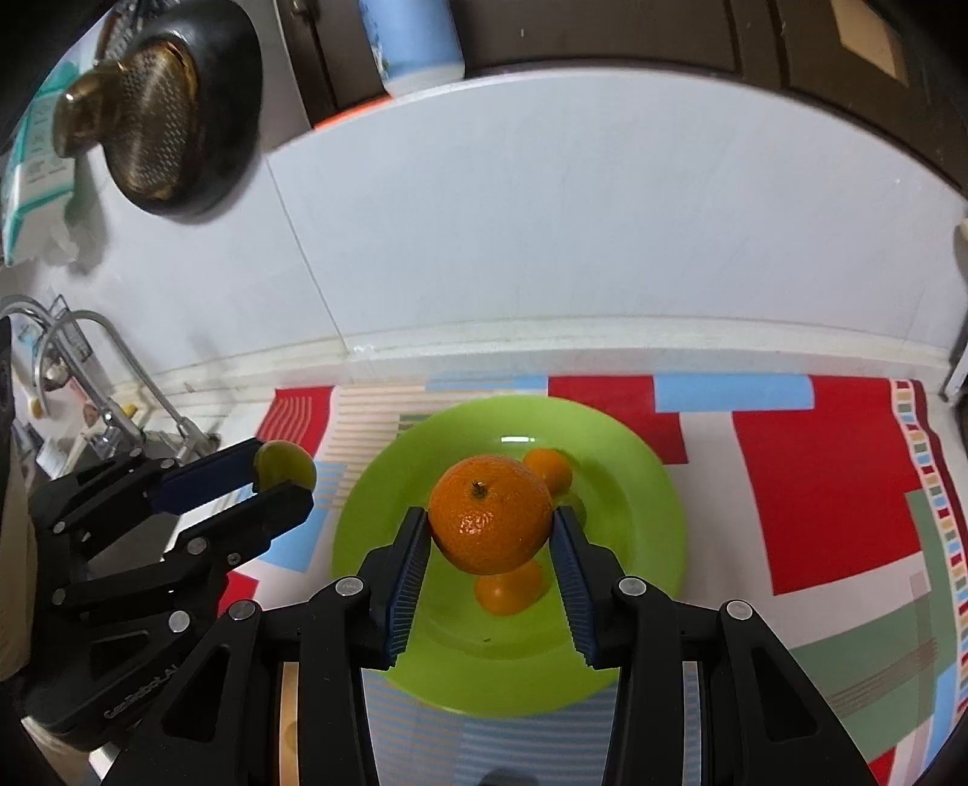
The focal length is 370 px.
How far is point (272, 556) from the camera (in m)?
0.241
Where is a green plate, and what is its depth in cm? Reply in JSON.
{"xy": [472, 661], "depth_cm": 16.6}
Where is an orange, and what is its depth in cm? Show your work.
Position in the image: (489, 508)
Edge pixels: (441, 476), (535, 553)
Apparent size = √((535 − 441)² + (553 − 476)²) = 122 px
Real size ≈ 3.8 cm
Depth = focal length × real size ÷ apparent size = 370 × 3.8 ÷ 122 = 11.5 cm
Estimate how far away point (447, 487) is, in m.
0.113
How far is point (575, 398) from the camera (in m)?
0.281
